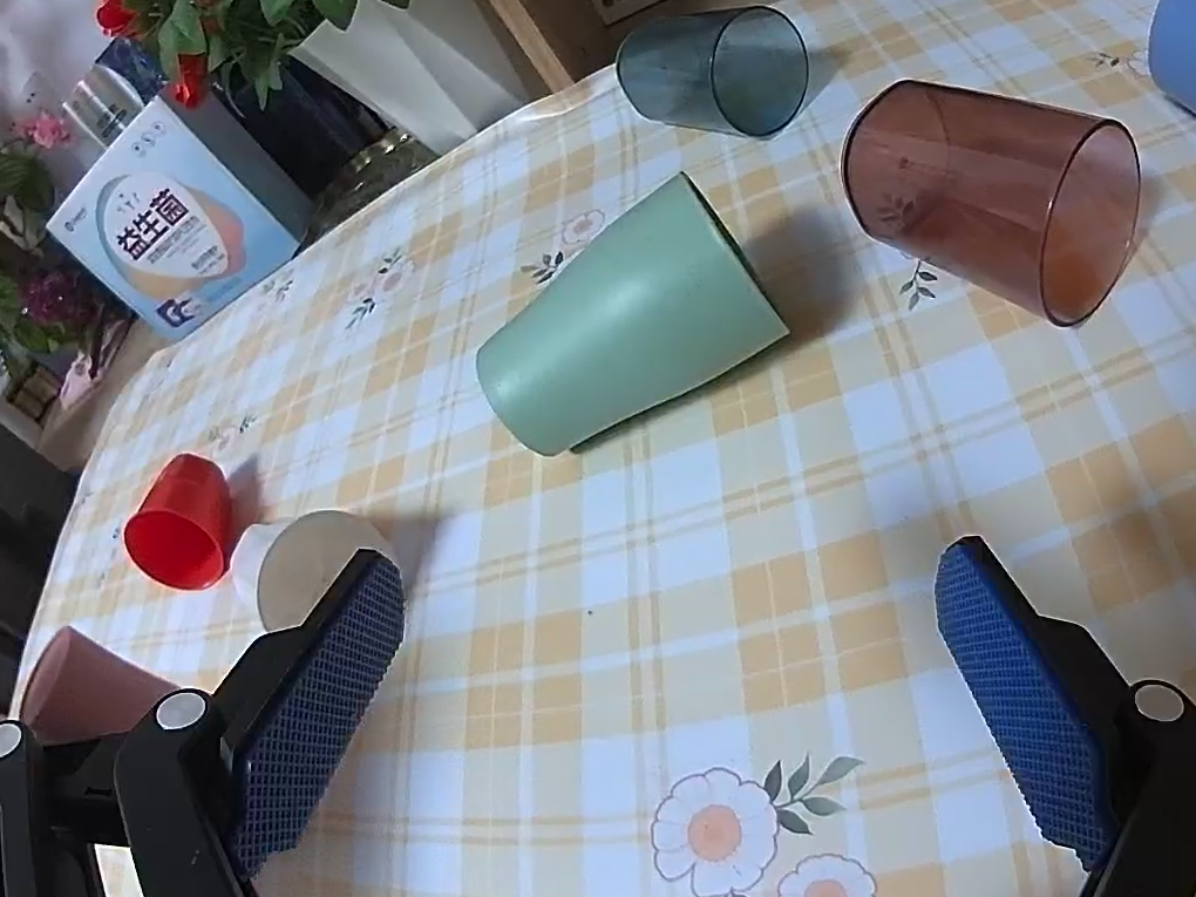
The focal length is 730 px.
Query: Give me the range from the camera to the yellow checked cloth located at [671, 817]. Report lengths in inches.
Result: 7.3 inches, roughly.
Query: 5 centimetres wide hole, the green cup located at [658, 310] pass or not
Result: Nope.
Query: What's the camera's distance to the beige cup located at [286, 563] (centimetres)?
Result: About 24.6 centimetres.
